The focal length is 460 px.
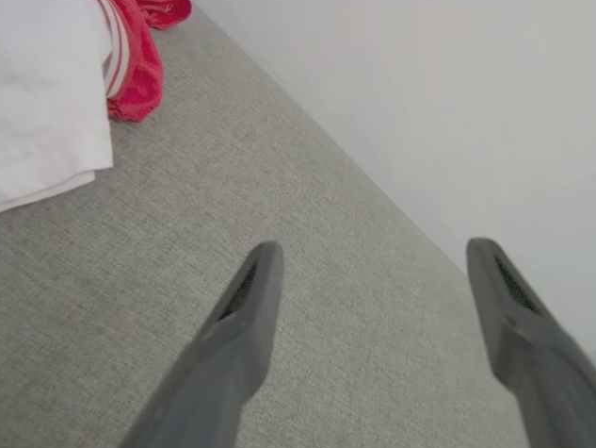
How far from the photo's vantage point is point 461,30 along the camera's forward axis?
1.619 feet

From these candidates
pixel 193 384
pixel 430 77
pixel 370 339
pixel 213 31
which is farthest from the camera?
pixel 430 77

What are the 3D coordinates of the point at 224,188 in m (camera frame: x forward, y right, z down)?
(0.285, -0.042, -0.021)

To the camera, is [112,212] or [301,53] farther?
[301,53]

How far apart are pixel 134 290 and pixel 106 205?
4.3 centimetres

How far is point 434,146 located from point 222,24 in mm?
299

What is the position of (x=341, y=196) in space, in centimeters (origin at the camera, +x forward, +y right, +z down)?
(37.6, 3.5, -2.2)

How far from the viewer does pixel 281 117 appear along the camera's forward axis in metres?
0.39

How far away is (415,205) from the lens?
0.65m

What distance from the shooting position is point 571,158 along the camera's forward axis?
0.56 m

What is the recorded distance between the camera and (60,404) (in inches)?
7.05

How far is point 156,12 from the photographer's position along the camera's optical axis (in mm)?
333

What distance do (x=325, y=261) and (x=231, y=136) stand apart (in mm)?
105

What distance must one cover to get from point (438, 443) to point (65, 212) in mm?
244

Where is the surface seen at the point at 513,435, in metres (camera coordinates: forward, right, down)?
(0.353, 0.168, 0.166)

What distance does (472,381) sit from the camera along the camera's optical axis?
35.3 cm

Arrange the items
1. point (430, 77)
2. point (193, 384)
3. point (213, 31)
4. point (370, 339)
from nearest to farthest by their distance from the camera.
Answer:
point (193, 384) < point (370, 339) < point (213, 31) < point (430, 77)

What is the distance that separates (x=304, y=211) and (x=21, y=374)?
7.38 inches

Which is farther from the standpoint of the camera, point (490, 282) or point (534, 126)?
point (534, 126)

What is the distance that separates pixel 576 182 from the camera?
583 millimetres

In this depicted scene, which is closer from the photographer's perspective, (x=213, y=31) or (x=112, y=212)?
(x=112, y=212)

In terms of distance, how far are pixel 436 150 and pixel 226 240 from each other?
408 mm

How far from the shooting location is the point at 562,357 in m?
0.07
